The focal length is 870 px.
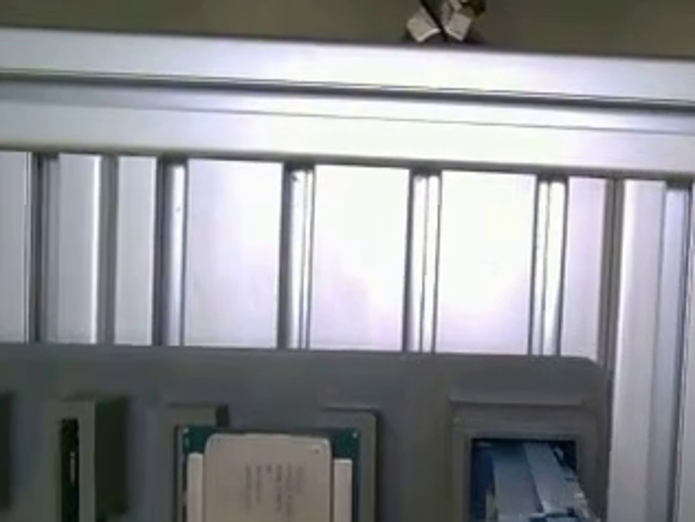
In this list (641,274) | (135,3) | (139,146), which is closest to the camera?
(641,274)

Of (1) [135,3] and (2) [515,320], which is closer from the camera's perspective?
(2) [515,320]

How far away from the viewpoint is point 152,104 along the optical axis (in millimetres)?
287

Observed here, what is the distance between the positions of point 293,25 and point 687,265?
3.076 feet

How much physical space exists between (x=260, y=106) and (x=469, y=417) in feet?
0.382

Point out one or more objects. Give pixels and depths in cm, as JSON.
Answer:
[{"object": "small square silver chip", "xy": [269, 503], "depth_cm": 25.3}]

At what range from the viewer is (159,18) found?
1.159 metres

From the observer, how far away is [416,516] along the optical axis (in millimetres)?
262

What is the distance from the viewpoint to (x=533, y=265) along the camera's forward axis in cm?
26.7

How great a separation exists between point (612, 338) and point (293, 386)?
10.0 centimetres

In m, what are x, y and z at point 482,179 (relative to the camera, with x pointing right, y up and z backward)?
(0.042, 0.025, -0.271)

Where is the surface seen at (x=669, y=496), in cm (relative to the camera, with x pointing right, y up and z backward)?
(10.1, -7.4, -25.6)

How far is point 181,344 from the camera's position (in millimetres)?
280

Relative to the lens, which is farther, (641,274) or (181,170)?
(181,170)

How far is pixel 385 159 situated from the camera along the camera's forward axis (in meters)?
0.275

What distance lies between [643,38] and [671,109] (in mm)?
883

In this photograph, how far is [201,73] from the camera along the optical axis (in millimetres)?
283

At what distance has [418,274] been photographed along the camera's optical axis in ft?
0.892
